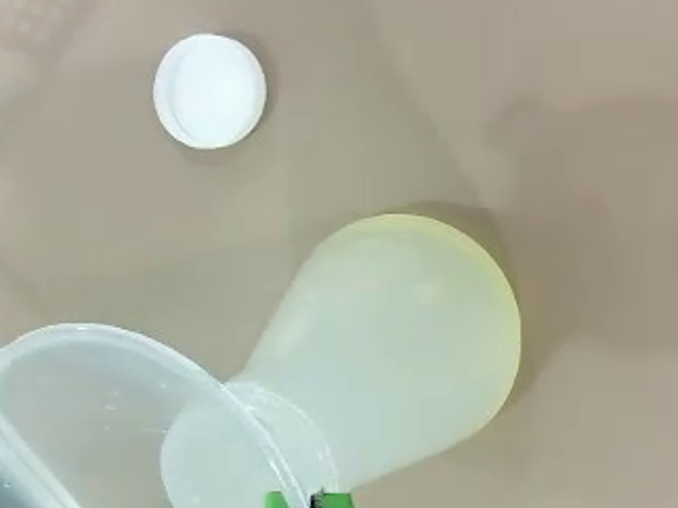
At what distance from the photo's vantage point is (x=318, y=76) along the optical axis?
33.3 cm

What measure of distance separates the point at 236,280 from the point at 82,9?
0.544 ft

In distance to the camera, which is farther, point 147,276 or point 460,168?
point 147,276

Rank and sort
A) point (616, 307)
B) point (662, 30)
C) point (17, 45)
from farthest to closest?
point (17, 45), point (616, 307), point (662, 30)

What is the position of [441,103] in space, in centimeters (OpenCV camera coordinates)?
(4.4, -6.4, 31.6)

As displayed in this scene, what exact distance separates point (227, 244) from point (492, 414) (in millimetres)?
147

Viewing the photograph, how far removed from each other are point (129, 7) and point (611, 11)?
0.228m

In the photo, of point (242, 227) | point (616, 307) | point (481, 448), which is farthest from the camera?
point (242, 227)

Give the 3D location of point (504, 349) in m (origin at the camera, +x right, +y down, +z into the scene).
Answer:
(0.070, 0.039, 0.314)

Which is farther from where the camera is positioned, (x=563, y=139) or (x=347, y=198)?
(x=347, y=198)

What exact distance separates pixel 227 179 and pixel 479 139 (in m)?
0.120

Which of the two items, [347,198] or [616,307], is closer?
[616,307]

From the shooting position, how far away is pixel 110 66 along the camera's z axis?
0.370 metres

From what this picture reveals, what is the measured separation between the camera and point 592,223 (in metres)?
0.302

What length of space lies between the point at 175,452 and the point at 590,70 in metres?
0.224

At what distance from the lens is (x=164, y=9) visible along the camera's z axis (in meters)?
0.354

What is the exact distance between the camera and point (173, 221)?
0.370 meters

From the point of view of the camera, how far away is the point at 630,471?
0.309 metres

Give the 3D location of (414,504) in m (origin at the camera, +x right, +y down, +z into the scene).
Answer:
(0.037, 0.119, 0.347)

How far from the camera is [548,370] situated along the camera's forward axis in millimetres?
316

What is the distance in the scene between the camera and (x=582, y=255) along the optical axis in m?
0.305

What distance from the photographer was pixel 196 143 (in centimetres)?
35.2

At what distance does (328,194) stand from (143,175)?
99 millimetres
